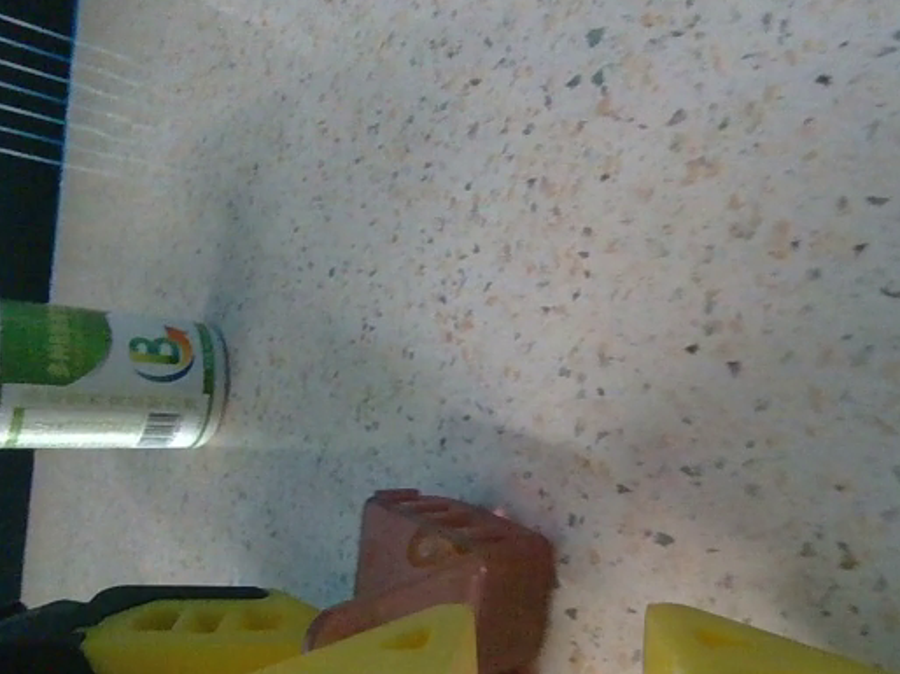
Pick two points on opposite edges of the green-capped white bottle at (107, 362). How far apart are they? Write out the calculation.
True size: about 4.8 cm
Opposite edges: (107, 312), (107, 447)
Apparent size = 447 - 312 = 135 px
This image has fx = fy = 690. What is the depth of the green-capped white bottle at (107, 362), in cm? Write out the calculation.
Distance from the camera = focal length * true size / apparent size = 690 * 4.8 / 135 = 24.5 cm
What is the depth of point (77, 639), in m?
0.145
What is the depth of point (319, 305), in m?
0.212
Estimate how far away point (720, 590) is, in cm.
10.7
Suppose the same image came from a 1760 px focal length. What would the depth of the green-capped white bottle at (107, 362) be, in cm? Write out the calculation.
Distance from the camera = focal length * true size / apparent size = 1760 * 4.8 / 135 = 62.6 cm
